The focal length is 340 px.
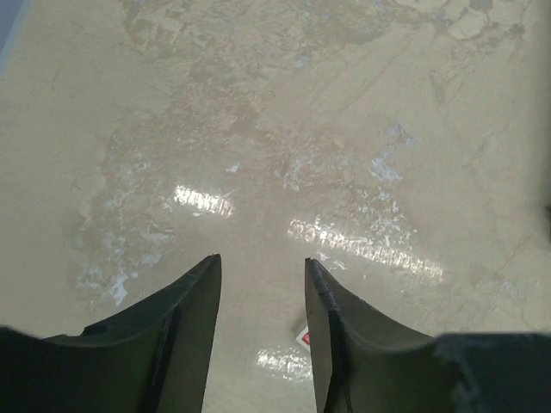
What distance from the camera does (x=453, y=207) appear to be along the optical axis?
306mm

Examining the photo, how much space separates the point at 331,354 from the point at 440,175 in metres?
0.280

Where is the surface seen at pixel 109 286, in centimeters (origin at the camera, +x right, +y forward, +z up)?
(-14.2, 27.5, -6.4)

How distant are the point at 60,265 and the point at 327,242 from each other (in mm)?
224

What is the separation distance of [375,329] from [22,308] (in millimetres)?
307

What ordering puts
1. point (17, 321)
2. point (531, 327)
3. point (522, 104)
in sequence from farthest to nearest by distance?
point (522, 104) > point (531, 327) > point (17, 321)

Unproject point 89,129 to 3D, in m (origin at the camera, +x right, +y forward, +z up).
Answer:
(-0.166, 0.288, 0.069)

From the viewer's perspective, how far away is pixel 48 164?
28.2cm

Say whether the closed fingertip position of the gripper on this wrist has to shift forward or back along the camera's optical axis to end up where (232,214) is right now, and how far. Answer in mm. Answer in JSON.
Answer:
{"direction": "forward", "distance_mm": 142}

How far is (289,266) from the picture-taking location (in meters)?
0.289

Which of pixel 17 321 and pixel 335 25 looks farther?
pixel 335 25

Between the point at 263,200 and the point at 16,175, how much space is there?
0.208m

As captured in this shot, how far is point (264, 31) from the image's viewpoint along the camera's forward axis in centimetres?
31.1

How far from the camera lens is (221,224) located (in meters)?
0.288

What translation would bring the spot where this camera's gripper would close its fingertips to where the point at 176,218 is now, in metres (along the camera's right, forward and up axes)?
(-0.081, 0.138, 0.017)

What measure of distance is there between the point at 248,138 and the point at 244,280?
124mm

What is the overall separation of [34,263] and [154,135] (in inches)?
5.69

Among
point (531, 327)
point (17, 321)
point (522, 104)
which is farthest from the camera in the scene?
point (522, 104)

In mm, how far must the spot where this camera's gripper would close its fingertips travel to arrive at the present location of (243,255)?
141

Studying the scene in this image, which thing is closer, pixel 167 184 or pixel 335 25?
pixel 167 184

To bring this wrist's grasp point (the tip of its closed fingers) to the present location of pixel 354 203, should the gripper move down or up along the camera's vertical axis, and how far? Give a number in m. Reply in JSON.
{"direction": "up", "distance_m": 0.030}

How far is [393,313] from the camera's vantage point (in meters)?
0.291

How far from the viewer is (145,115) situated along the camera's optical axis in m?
0.293

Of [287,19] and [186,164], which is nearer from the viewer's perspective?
[186,164]

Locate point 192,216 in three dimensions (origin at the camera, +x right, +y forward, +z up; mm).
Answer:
(-76, 287, -6)

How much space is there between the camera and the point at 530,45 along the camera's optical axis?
33.1cm

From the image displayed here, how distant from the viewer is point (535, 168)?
31.7 cm
